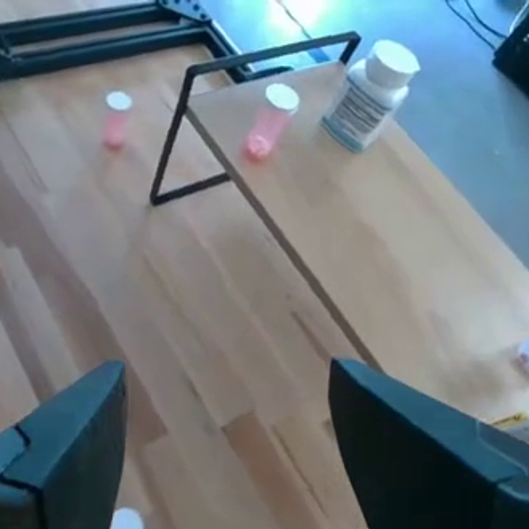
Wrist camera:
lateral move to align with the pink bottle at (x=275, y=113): 60 mm to the right
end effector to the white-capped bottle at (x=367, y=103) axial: 368 mm
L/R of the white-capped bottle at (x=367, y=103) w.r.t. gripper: Right
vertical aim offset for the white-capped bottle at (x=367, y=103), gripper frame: 50 mm up
